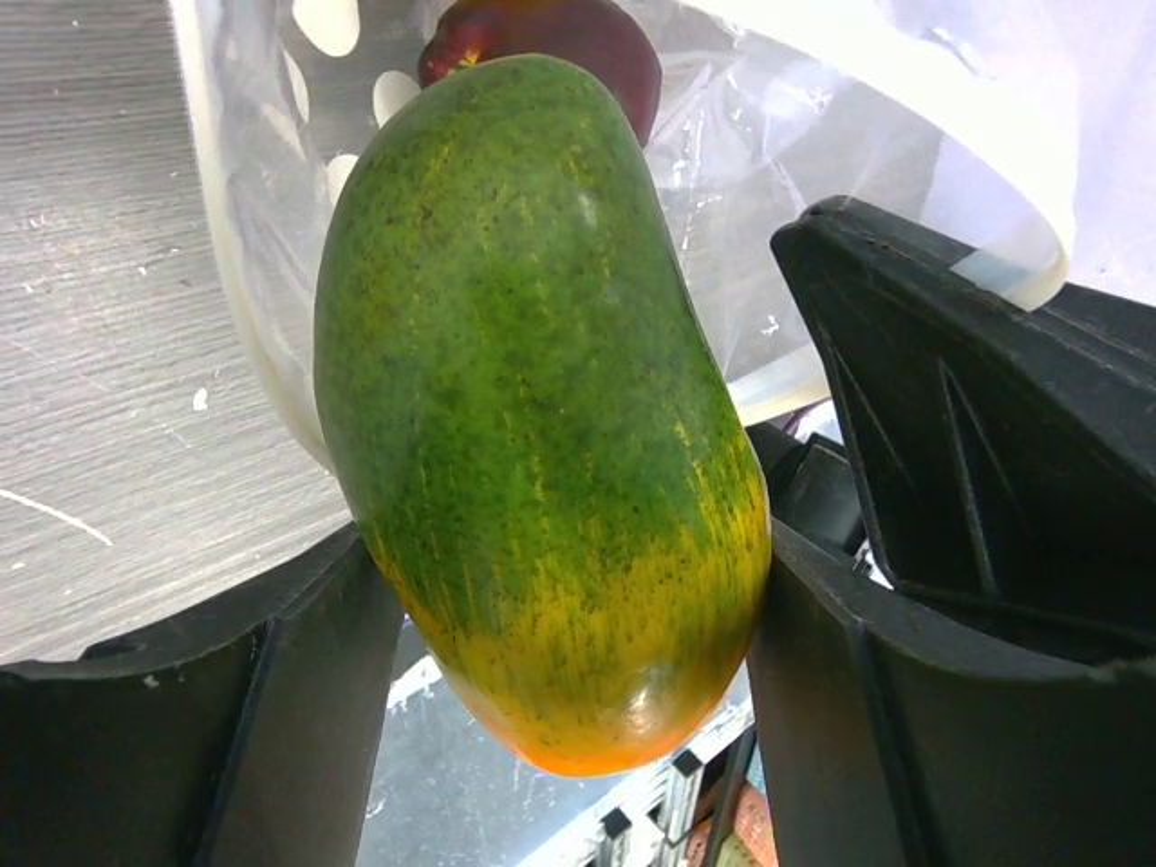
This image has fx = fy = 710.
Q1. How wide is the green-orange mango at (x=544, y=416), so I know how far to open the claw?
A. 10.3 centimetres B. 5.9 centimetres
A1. B. 5.9 centimetres

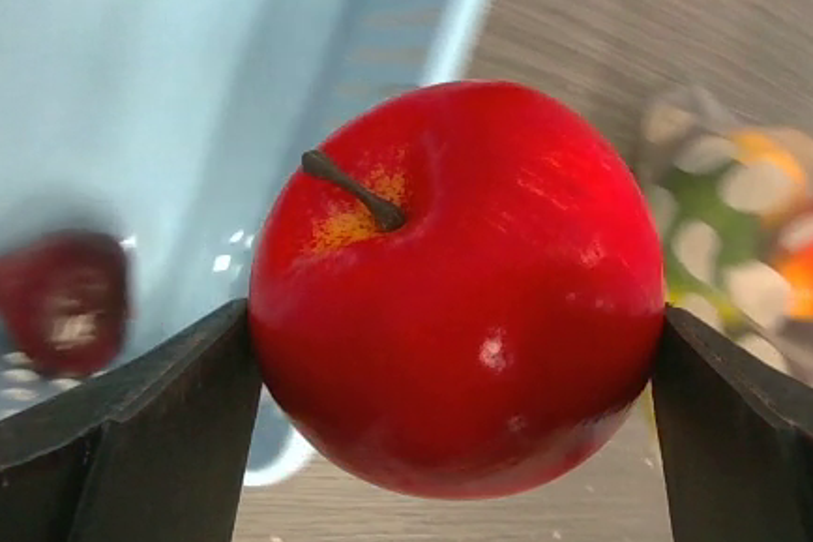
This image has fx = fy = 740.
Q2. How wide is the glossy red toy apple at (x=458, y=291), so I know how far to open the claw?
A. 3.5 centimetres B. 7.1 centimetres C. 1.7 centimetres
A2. B. 7.1 centimetres

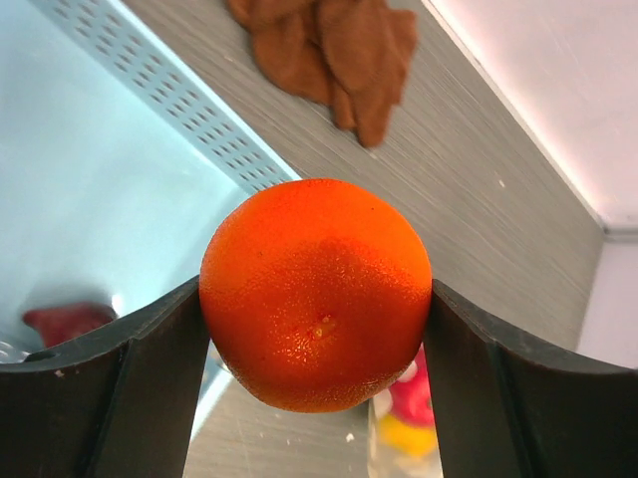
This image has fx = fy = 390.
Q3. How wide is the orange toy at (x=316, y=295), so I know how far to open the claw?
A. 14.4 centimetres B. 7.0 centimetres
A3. B. 7.0 centimetres

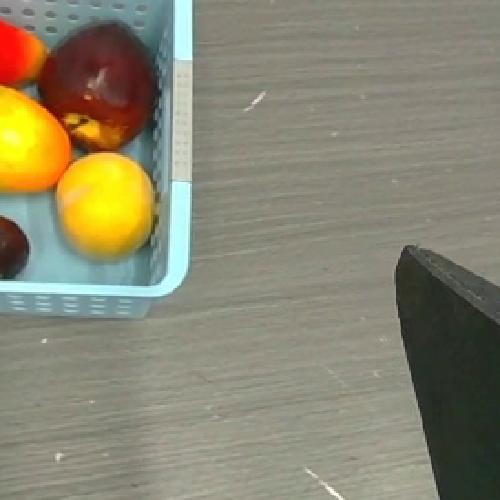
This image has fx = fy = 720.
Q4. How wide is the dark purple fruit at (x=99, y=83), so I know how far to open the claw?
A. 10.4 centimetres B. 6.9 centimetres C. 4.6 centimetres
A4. B. 6.9 centimetres

